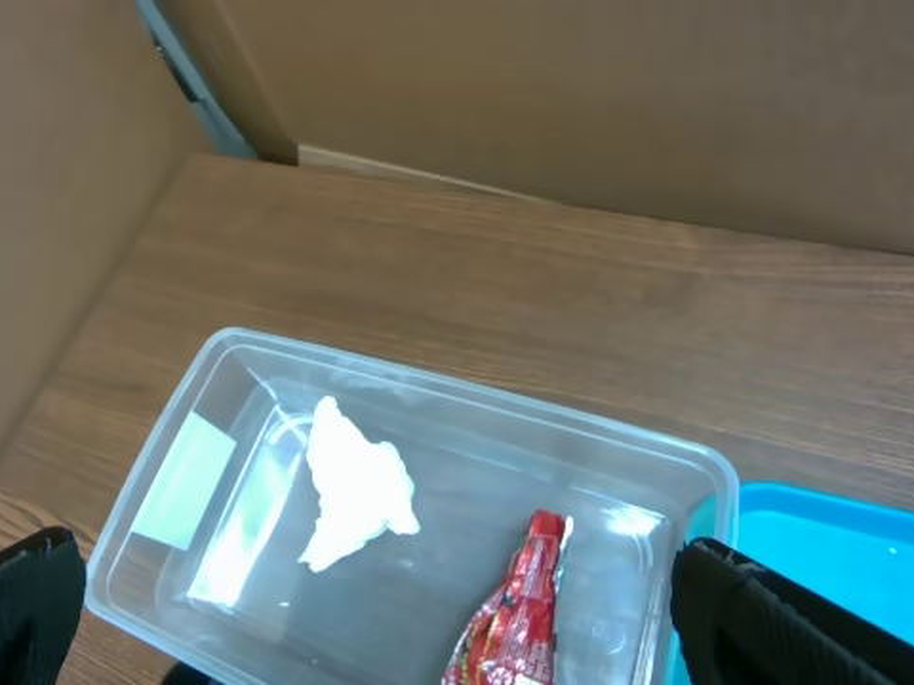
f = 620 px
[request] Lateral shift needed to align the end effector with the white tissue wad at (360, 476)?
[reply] 12 mm left
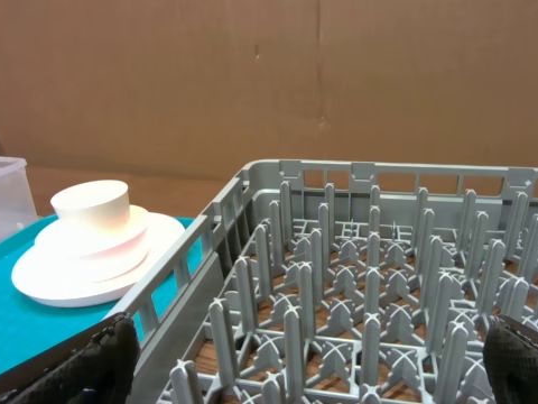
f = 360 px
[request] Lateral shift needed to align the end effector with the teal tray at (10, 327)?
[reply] 296 mm left
